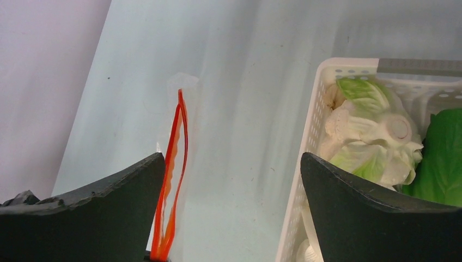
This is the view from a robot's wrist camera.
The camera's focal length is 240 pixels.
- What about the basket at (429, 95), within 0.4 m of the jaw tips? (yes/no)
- Yes.
